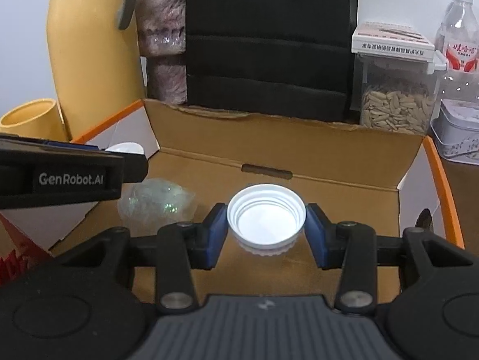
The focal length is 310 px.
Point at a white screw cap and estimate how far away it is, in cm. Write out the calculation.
Location: (267, 216)
Endpoints: (266, 183), (266, 255)
Size in the image = 255 - 183 = 72 px
Actual size ≈ 3.3 cm
Distance = focal length · actual size / size in the image = 310 · 3.3 / 72 = 14.2 cm
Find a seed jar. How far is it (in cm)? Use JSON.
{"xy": [396, 99], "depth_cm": 37.5}
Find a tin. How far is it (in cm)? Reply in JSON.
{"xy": [470, 132], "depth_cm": 33.7}
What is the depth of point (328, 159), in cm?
31.4
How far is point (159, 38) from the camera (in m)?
0.461
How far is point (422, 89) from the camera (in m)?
0.358
